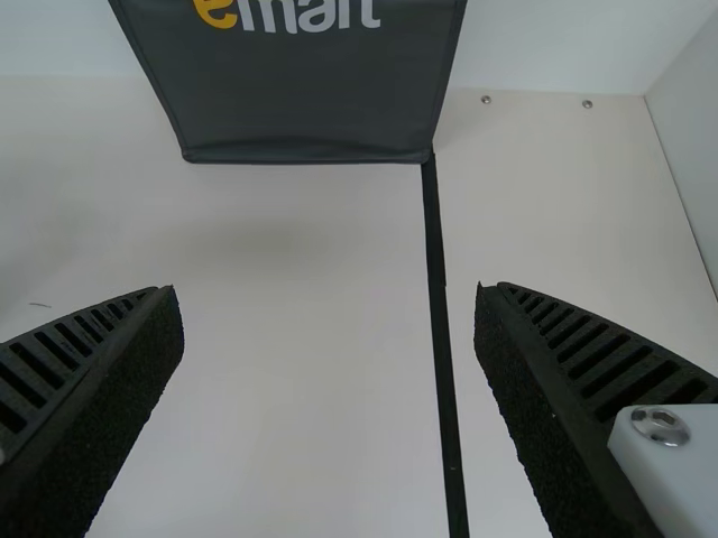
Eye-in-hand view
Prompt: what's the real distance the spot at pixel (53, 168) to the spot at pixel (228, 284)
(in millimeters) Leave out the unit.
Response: 265

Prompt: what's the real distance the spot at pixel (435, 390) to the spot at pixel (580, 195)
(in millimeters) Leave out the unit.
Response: 301

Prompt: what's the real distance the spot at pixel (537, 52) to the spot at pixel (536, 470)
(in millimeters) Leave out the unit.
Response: 590

